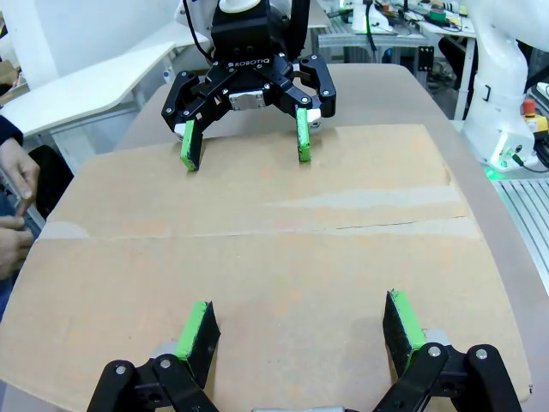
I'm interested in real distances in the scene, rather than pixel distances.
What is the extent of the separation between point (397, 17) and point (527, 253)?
182.4cm

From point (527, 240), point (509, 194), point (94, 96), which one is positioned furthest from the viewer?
point (94, 96)

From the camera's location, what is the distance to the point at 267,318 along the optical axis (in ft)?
0.475

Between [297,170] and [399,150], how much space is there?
0.082 metres

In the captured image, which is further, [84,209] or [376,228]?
[84,209]

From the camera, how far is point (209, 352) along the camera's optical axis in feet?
0.406

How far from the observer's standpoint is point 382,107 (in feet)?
1.619

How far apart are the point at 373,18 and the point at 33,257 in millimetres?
1661

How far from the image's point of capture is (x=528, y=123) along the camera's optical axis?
0.558m

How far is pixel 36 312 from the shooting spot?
155 millimetres

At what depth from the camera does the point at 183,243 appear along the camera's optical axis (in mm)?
189

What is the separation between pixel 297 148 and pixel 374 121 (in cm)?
26.5

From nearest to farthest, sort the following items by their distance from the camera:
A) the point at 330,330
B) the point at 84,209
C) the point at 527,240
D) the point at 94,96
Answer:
1. the point at 330,330
2. the point at 84,209
3. the point at 527,240
4. the point at 94,96

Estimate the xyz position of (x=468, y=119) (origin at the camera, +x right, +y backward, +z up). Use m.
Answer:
(0.424, -0.567, 0.198)

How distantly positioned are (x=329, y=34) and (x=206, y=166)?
1.441 meters

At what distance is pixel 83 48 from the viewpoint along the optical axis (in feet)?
4.504

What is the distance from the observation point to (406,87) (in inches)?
21.61

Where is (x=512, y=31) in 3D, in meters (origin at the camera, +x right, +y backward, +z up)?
(0.434, -0.375, 0.327)

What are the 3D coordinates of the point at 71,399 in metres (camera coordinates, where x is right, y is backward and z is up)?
(-0.108, -0.118, -0.100)

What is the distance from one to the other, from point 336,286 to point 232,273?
5.6 centimetres

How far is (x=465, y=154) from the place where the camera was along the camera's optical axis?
38.9cm

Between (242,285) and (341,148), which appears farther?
(341,148)

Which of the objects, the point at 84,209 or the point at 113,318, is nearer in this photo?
the point at 113,318
